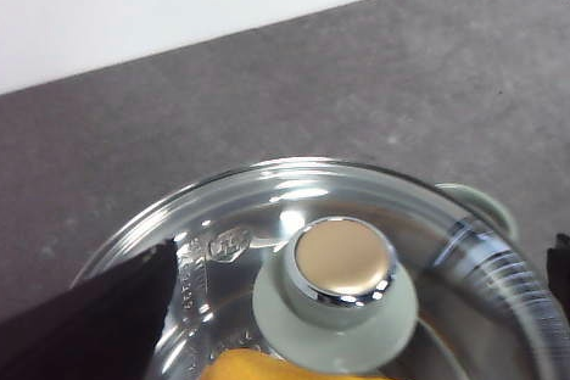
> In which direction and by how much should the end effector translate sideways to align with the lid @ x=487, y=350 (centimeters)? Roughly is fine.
right: 7 cm
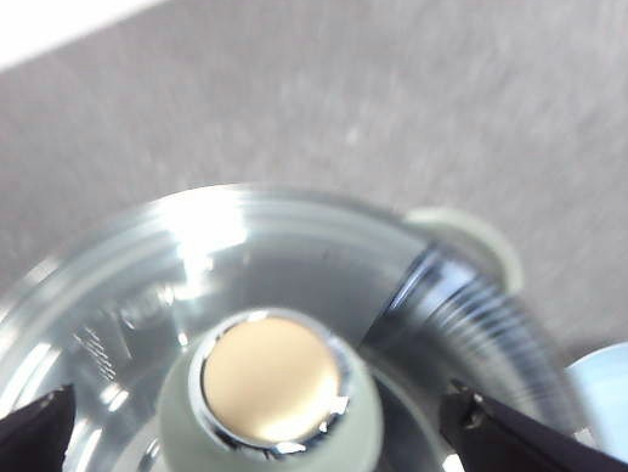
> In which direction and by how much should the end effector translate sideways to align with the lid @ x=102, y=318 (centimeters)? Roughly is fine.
left: 7 cm
